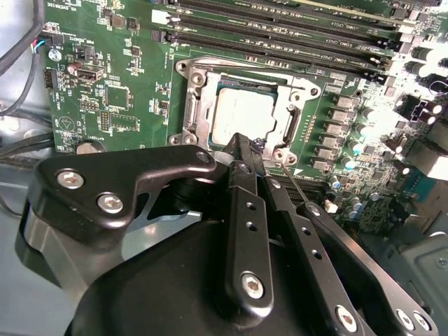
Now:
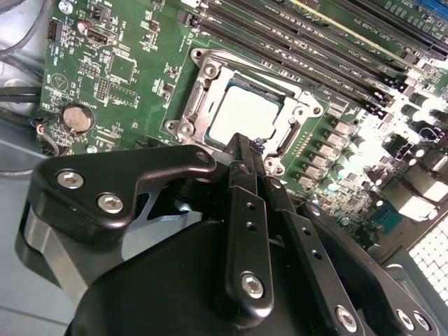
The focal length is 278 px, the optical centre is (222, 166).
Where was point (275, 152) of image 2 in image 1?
[282, 142]
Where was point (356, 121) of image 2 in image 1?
[359, 92]
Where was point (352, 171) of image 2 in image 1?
[368, 144]
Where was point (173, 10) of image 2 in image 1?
[148, 32]
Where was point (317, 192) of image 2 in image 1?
[336, 173]
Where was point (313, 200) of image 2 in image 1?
[333, 182]
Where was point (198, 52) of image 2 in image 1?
[182, 64]
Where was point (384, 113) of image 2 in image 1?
[385, 77]
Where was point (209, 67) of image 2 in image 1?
[196, 76]
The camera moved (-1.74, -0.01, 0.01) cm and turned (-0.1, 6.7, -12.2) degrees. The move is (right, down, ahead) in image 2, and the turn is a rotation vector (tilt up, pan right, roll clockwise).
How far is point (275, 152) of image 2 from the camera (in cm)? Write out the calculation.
Same point in image 1: (282, 142)
Lens distortion: small
With the camera's turn undone = (282, 142) rotated by (0.1, -6.7, 12.2) degrees = (253, 152)
Shift in x = 253 - 275 = -22 px
Pixels from centre = 253 - 222 = 31 px
Depth = (focal length · move right - pixels from centre · move ahead) / shift = (278 · (-1.74) - 31 · 0.01) / (-22) = (-483.72 - 0.31) / (-22) = -484.03 / (-22) = 22.0 cm
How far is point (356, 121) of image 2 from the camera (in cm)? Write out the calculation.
Same point in image 1: (359, 92)
Lens distortion: small
With the camera's turn undone = (359, 92) rotated by (0.1, -6.7, 12.2) degrees = (333, 121)
Shift in x = 333 - 356 = -23 px
Pixels from centre = 333 - 222 = 111 px
Depth = (focal length · move right - pixels from centre · move ahead) / shift = (278 · (-1.74) - 111 · 0.01) / (-23) = (-483.72 - 1.11) / (-23) = -484.83 / (-23) = 21.1 cm
